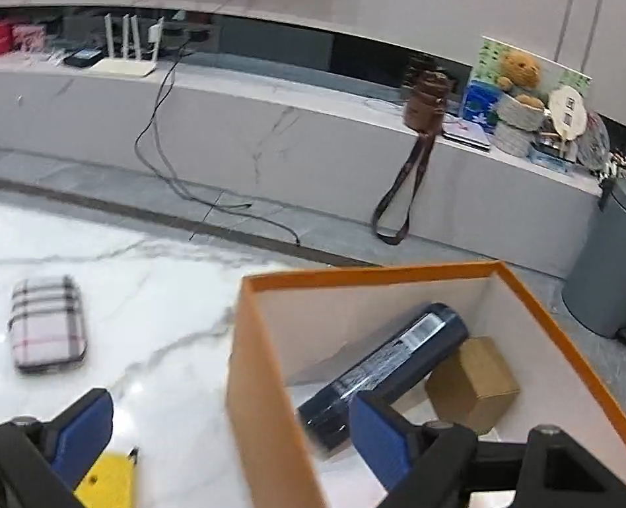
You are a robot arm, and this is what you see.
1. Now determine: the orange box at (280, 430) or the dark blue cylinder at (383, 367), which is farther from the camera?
The dark blue cylinder
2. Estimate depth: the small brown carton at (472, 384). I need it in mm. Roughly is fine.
~338 millimetres
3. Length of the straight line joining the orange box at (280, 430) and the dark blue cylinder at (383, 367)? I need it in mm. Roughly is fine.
~118 millimetres
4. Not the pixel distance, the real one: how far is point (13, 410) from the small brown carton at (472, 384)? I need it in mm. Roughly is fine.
~338 millimetres
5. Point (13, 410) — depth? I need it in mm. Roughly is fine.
~301 millimetres
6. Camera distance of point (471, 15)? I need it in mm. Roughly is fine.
~1311 millimetres
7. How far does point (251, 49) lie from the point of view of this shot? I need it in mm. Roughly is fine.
~1489 millimetres
